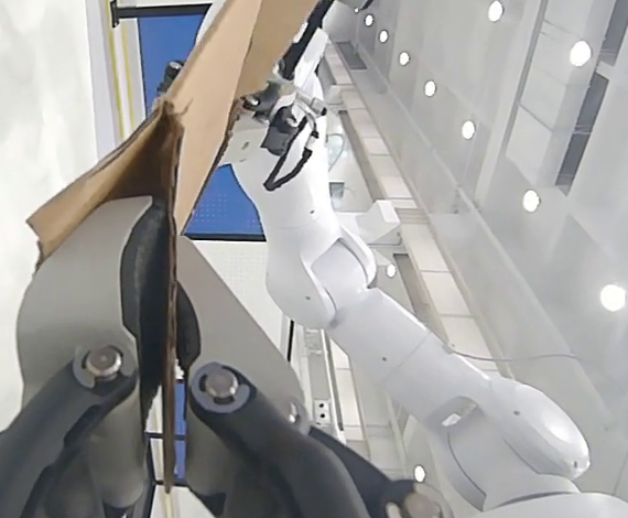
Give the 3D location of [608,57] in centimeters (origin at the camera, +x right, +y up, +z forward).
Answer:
(238.9, 166.0, 495.0)

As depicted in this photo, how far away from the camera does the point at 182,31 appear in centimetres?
289.0

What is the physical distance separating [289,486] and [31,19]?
1.554 feet

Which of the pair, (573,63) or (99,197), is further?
(573,63)

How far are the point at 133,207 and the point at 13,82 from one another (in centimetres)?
35.5

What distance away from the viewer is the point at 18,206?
1.329ft

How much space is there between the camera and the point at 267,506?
79mm

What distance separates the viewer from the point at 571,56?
16.922 feet

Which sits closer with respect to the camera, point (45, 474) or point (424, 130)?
point (45, 474)

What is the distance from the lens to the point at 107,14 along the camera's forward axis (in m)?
2.67

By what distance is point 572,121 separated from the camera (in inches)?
207.21

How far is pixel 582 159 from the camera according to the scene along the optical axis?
5168mm

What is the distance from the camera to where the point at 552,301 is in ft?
17.78

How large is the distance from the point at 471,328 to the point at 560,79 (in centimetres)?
252.8

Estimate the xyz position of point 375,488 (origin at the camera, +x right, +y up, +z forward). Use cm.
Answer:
(0.9, -3.3, 8.1)

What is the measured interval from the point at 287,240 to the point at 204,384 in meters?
0.51

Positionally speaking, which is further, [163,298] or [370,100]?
[370,100]
